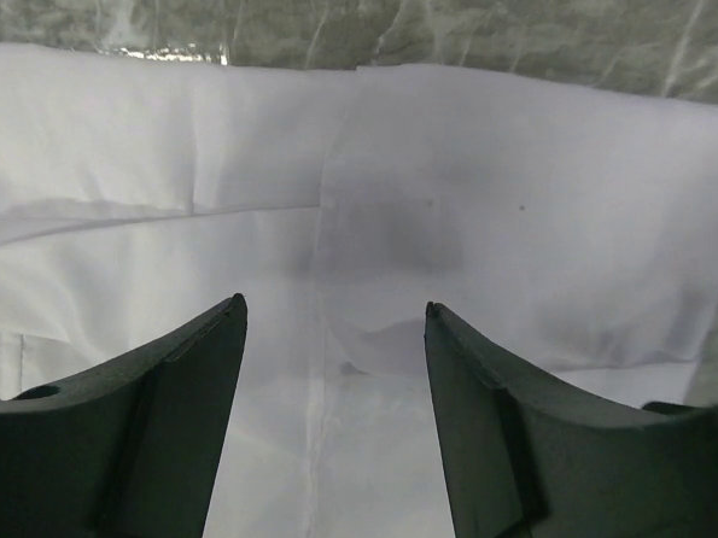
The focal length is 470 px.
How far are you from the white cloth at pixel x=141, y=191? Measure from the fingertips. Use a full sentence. The white cloth sits 0.097m from the gripper's fingertips.
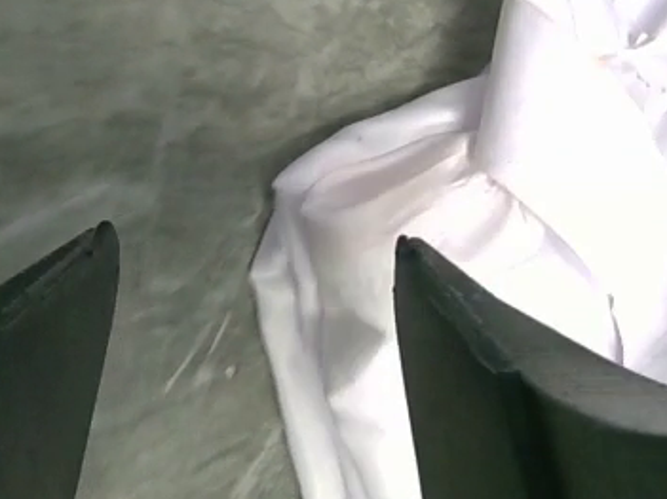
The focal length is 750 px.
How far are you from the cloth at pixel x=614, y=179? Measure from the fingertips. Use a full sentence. The cloth at pixel x=614, y=179 sits 0.131m from the gripper's fingertips.
